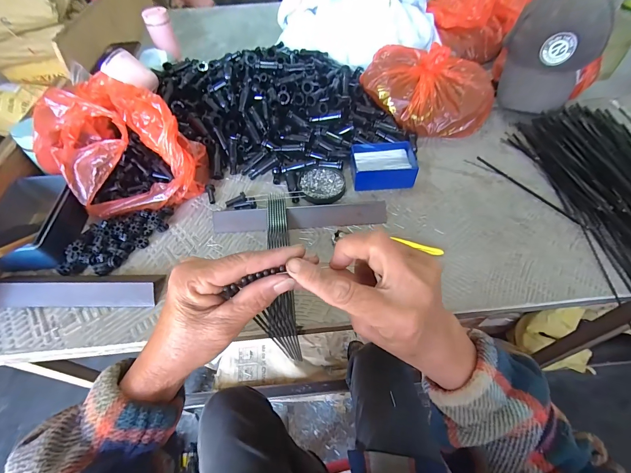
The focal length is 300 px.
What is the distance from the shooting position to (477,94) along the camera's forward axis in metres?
0.614

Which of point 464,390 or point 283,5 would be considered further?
point 283,5

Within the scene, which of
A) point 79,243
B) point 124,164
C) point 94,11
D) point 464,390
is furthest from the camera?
point 94,11

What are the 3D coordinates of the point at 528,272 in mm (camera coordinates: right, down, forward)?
(316, 53, 449)

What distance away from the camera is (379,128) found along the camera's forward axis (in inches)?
24.72

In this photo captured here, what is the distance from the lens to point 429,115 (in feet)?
2.009

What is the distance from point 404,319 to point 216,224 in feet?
1.290

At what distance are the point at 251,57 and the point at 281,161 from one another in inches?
10.37

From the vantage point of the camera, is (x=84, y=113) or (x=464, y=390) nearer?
(x=464, y=390)

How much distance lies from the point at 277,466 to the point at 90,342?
13.97 inches

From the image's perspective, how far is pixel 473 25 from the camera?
0.781 meters

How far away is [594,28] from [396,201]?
0.511 metres

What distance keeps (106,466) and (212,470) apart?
1.236 ft

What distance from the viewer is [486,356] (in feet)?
0.791

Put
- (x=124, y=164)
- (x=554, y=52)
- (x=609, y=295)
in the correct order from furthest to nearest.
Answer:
(x=554, y=52)
(x=124, y=164)
(x=609, y=295)

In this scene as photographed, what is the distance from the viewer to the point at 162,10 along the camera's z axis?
2.762 feet

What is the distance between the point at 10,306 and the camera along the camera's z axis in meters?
0.434

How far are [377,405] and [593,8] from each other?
81.6cm

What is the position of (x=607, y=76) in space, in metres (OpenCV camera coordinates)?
(0.783, -0.429, 0.814)

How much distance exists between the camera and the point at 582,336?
756 millimetres

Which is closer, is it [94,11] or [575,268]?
[575,268]

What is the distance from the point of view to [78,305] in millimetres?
428

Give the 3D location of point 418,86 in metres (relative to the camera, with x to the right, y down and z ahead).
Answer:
(0.211, -0.308, 0.623)
